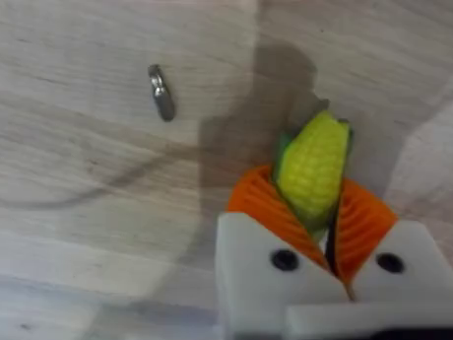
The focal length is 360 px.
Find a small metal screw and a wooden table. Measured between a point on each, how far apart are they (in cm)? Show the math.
Small metal screw: at (161, 94), depth ≈ 17.1 cm
Wooden table: at (27, 129), depth ≈ 17.8 cm
Offset in the image plane ≈ 7.0 cm
Depth offset = 17.8 − 17.1 = 0.7 cm
Straight-line distance = √(offset in the image plane² + depth offset²) = √(7.0² + 0.7²) = 7.0 cm
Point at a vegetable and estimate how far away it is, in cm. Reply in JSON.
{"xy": [313, 168], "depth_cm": 17.2}
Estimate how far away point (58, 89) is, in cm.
16.9
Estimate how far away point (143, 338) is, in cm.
27.1
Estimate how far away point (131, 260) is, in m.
0.228
